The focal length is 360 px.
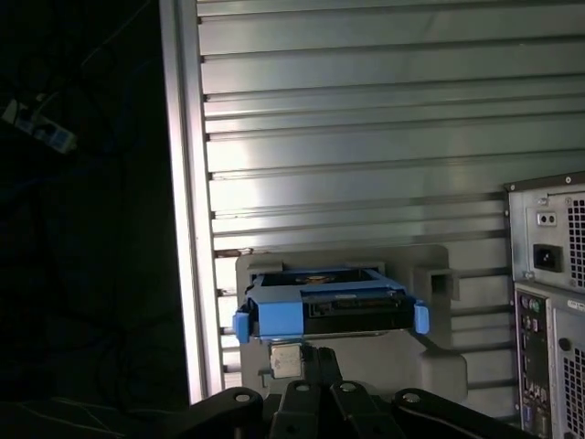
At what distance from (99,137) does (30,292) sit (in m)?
0.554

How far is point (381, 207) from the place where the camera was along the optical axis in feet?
1.226

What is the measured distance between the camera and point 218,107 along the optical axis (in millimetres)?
367

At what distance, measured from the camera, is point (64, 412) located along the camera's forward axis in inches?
47.31

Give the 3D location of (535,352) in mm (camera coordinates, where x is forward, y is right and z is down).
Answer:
(340, 231, 122)

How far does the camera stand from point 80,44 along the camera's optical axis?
116.9 cm

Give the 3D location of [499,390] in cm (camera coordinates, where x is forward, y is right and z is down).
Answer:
(38.0, 22.0, 17.6)

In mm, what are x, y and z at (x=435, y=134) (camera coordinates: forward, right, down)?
(374, 149, -93)

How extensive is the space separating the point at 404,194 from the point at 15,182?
4.210 feet

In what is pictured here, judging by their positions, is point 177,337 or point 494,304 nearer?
point 494,304

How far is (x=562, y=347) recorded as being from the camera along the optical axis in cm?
30.5

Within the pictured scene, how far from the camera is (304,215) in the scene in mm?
372

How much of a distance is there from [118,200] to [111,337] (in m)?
0.454

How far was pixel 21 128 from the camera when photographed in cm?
115.1

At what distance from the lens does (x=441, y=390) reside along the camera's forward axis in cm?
23.0

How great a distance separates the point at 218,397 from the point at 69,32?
56.85 inches

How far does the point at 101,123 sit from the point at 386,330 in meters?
1.242

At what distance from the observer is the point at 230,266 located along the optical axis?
370mm

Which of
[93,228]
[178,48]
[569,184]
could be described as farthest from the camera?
[93,228]

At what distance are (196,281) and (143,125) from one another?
980mm

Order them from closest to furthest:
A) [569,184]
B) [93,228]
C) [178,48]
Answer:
[569,184], [178,48], [93,228]

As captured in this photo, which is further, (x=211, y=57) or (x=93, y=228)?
(x=93, y=228)

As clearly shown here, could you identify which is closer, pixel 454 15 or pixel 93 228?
pixel 454 15
